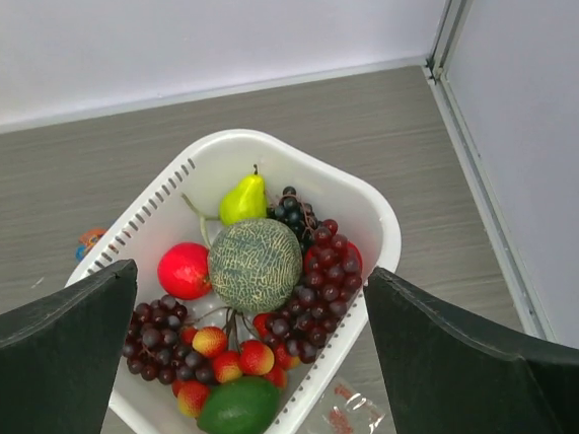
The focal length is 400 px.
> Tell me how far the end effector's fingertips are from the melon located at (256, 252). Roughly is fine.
Distance from the fingertips to the melon located at (256, 252): 0.30 m.
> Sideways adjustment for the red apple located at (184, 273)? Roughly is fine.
The left/right gap between the gripper fingers and the red apple located at (184, 273) measures 0.09 m left.
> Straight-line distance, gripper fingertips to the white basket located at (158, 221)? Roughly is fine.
From the end effector fingertips to the white basket located at (158, 221) it is 0.37 m.
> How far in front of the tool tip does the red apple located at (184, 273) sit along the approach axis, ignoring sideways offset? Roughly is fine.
Looking down the gripper's axis, the fingertips are behind the red apple located at (184, 273) by 0.20 m.
